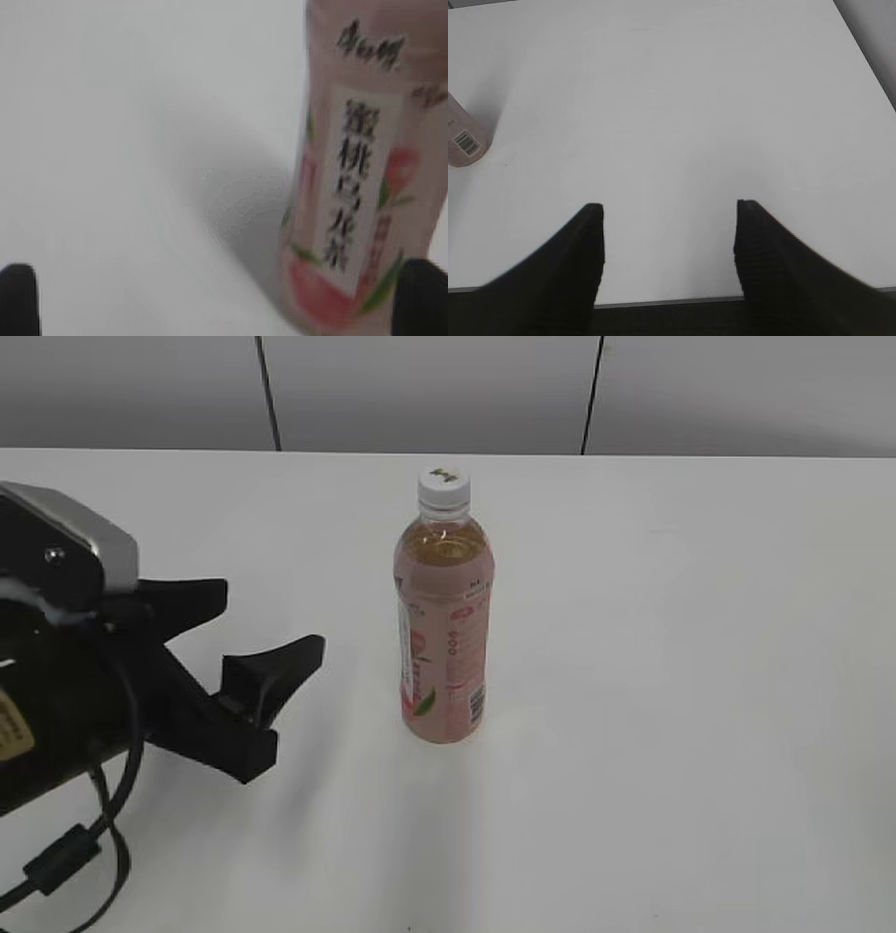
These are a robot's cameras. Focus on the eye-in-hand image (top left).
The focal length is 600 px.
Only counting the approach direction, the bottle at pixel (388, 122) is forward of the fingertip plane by 3.0 in.
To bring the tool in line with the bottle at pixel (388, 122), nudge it right.
